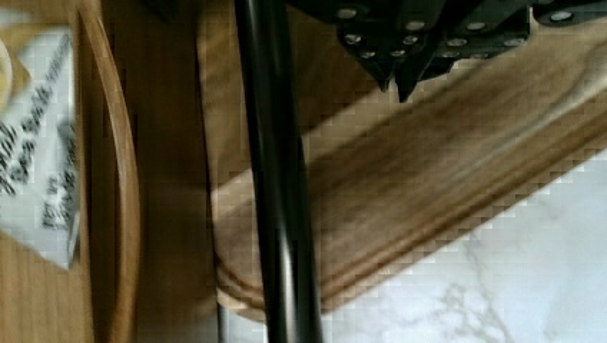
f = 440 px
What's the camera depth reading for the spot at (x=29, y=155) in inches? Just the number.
7.8
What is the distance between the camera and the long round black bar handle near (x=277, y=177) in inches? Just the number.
6.8
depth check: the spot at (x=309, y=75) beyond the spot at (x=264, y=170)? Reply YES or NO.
YES
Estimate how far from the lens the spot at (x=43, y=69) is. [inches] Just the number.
8.1
